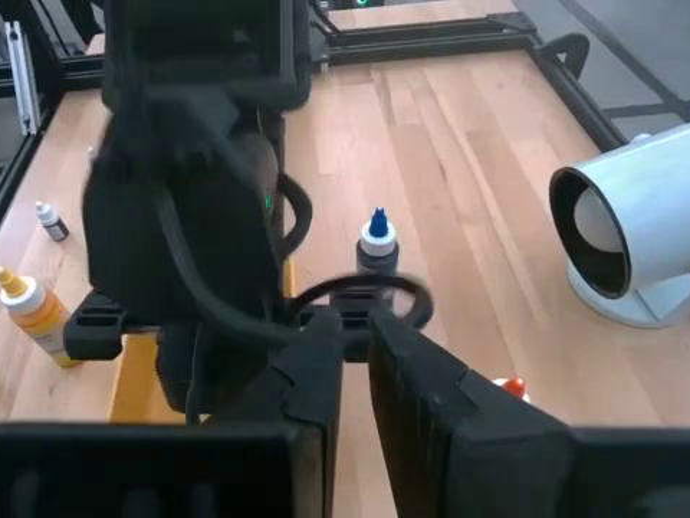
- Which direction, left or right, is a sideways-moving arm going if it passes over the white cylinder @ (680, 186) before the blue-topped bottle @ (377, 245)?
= left
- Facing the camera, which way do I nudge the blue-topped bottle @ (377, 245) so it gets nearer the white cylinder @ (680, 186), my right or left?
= left
